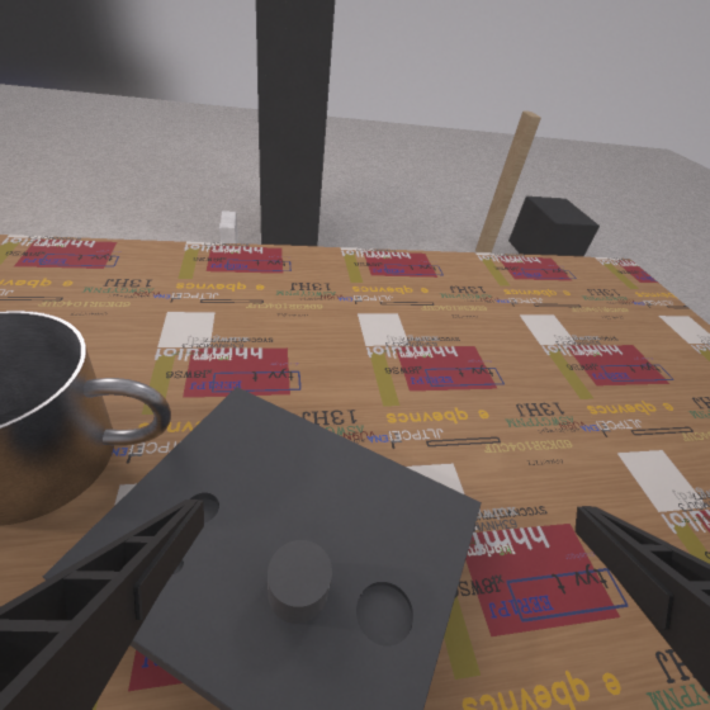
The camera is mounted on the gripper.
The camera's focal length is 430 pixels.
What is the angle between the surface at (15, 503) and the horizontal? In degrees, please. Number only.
88

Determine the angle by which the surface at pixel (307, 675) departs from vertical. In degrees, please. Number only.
90

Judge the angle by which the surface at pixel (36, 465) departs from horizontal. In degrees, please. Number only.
88

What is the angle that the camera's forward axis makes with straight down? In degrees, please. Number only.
49

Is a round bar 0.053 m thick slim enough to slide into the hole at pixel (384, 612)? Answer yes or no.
no

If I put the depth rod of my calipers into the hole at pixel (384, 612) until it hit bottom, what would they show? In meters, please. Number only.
0.004

